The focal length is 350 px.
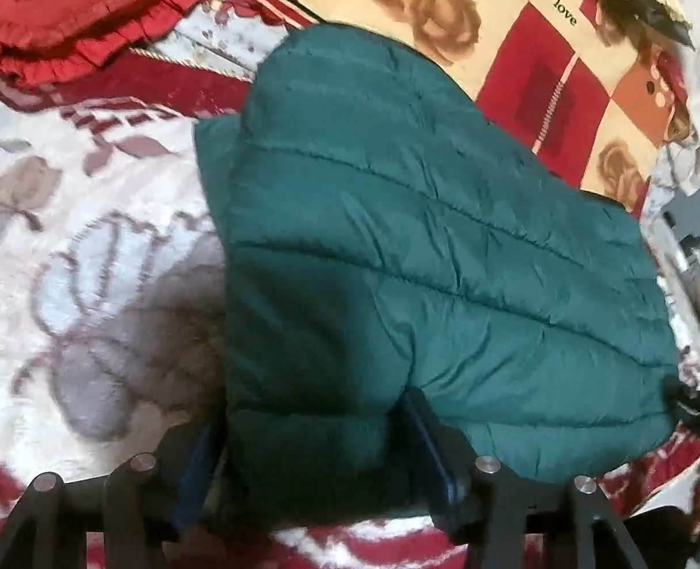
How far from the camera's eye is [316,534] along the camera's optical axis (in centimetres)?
13.4

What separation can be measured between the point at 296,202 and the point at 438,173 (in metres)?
0.07

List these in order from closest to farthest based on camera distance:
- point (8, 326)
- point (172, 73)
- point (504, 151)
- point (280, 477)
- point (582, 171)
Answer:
point (280, 477)
point (8, 326)
point (504, 151)
point (172, 73)
point (582, 171)

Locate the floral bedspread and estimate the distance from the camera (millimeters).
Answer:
(31, 234), 146 millimeters

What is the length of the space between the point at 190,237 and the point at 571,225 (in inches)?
8.59

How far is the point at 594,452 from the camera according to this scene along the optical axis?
0.469 feet

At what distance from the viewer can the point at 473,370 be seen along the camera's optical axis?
0.397 feet

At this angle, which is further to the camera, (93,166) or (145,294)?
(93,166)

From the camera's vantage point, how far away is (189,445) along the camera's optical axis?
0.253 feet

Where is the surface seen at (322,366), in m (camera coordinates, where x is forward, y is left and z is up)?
(0.102, 0.008, -0.024)

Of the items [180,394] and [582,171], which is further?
[582,171]

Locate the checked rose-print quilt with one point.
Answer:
[490,16]

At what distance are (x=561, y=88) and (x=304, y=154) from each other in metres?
0.59

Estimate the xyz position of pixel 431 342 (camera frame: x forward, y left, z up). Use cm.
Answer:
(11.6, -2.8, -1.9)

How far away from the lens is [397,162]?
5.30 inches

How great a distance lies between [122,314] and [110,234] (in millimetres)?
57

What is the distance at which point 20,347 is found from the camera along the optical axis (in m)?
0.11

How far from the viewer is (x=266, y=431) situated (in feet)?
0.31

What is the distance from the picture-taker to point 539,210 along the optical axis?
16.6 cm
